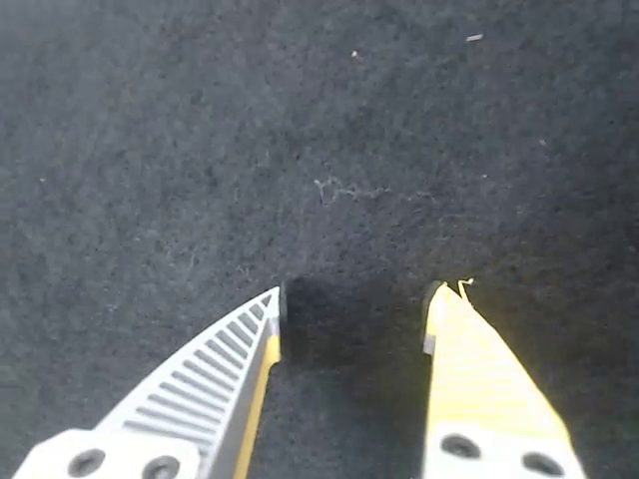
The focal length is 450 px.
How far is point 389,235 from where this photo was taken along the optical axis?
12.9 cm

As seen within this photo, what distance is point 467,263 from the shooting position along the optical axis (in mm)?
127

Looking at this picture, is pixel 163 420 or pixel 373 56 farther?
pixel 373 56

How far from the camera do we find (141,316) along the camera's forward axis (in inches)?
5.92

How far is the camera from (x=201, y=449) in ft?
0.247

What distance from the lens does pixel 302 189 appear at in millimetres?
132

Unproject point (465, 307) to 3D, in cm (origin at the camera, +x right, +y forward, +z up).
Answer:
(3.9, 11.3, -1.8)

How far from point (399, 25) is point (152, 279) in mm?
106

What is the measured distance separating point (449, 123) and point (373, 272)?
4.6cm

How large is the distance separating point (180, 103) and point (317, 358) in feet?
0.288

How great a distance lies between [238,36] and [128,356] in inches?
4.28

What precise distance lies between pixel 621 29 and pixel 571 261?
0.059 metres

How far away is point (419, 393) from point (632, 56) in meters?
0.105

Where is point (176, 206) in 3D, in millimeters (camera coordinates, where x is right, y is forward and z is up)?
(-41, 142, 9)

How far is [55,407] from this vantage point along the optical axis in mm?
164

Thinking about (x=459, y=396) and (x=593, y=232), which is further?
(x=593, y=232)

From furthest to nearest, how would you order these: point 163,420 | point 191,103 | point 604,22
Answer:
1. point 191,103
2. point 604,22
3. point 163,420

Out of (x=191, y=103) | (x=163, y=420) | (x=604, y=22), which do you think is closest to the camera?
(x=163, y=420)

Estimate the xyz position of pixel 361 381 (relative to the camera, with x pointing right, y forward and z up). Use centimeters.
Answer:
(1.6, 13.9, -4.5)

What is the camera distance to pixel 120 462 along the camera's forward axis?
0.069 meters

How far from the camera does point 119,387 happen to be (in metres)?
0.157

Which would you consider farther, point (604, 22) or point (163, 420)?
point (604, 22)

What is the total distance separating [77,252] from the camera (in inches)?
5.97
